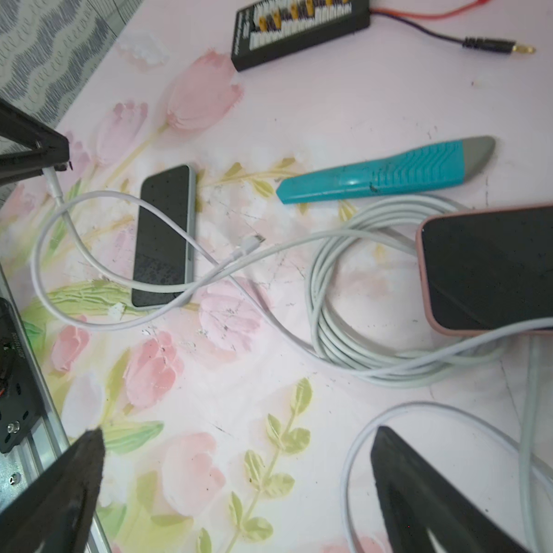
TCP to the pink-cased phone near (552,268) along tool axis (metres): 0.107
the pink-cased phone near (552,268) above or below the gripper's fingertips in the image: above
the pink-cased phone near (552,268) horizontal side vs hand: right
